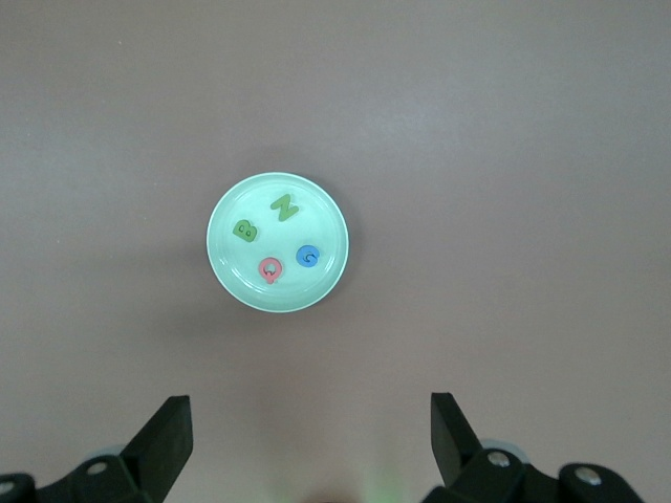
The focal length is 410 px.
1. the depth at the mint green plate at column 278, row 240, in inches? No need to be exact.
23
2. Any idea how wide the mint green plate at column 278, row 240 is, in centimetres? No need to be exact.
20
